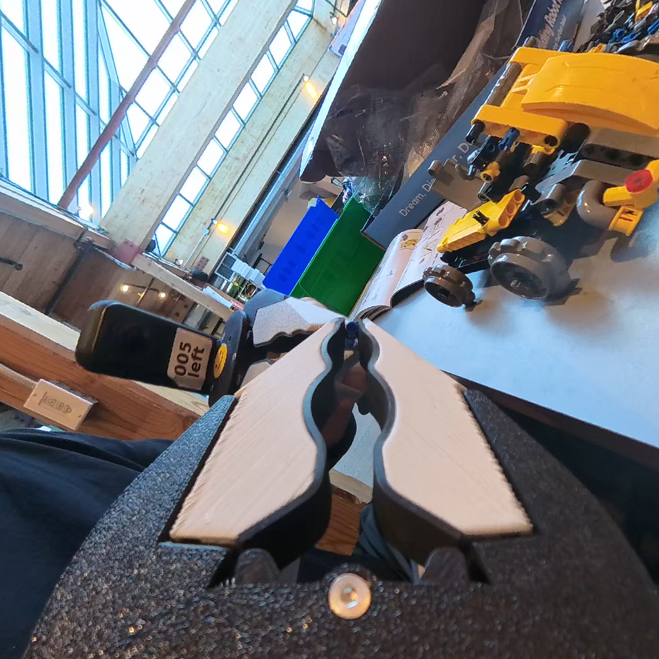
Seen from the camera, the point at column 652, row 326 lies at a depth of 12.2 cm.
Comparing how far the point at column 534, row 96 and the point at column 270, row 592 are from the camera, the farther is the point at column 534, row 96.
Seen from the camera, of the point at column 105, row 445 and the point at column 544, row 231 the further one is the point at column 105, row 445.
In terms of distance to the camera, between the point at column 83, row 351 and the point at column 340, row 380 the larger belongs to the point at column 340, row 380.
